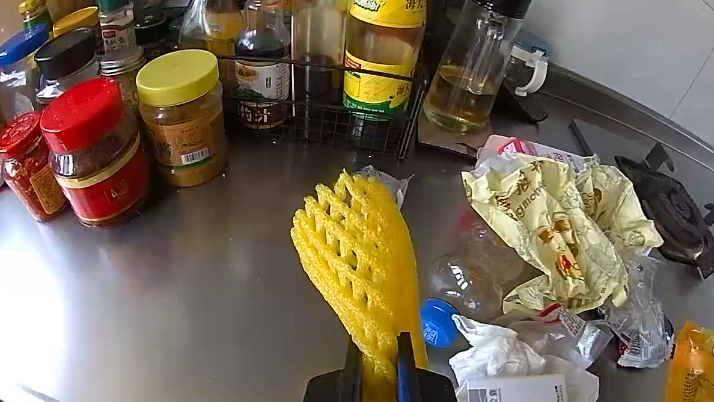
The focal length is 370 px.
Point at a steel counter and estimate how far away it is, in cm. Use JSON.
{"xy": [140, 298], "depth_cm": 23.6}
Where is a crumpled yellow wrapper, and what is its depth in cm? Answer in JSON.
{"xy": [561, 219], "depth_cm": 24.9}
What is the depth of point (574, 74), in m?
0.55
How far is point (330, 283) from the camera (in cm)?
13.4
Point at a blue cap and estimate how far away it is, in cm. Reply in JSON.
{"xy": [436, 322], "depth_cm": 22.8}
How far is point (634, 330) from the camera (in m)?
0.26
